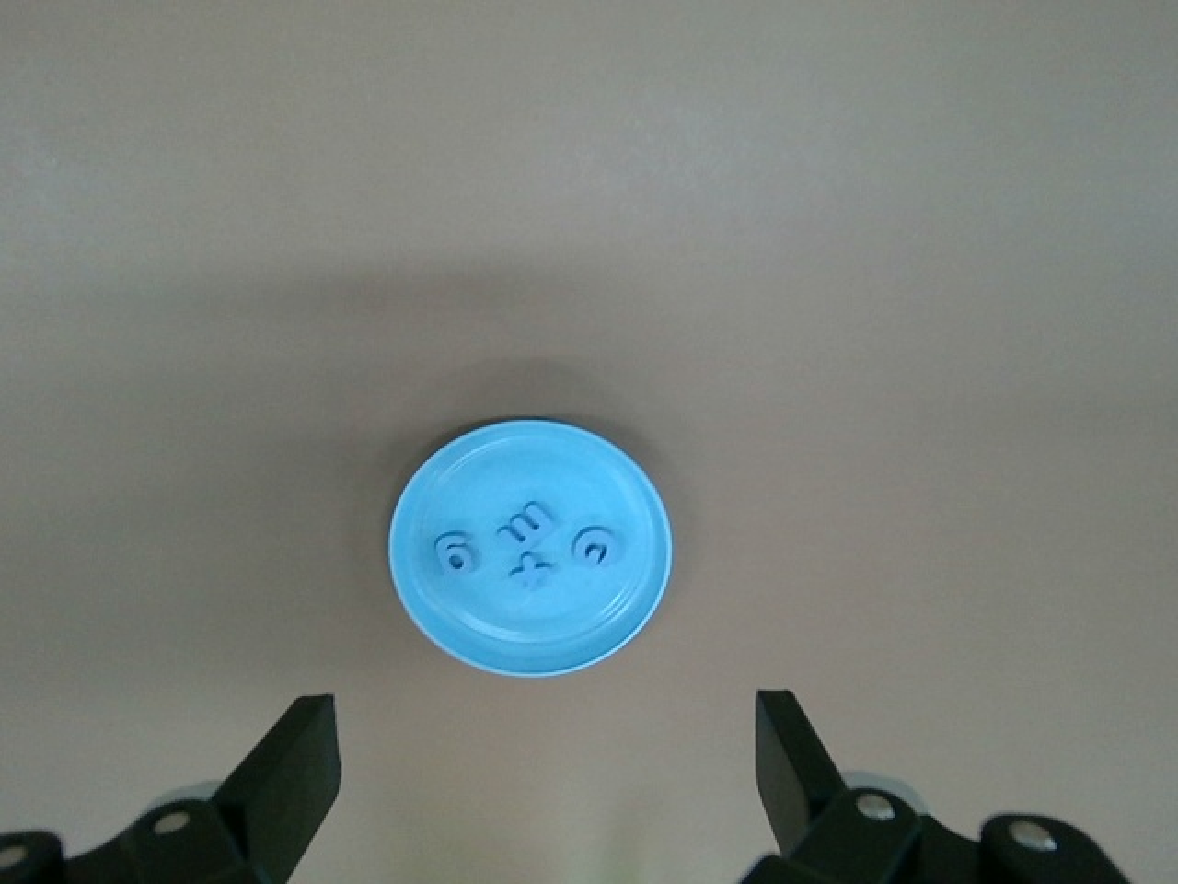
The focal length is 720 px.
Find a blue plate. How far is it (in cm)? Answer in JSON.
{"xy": [529, 535], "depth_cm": 51.0}
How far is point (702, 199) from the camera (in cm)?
45.7
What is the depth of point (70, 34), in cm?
41.6
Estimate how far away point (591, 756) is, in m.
0.58
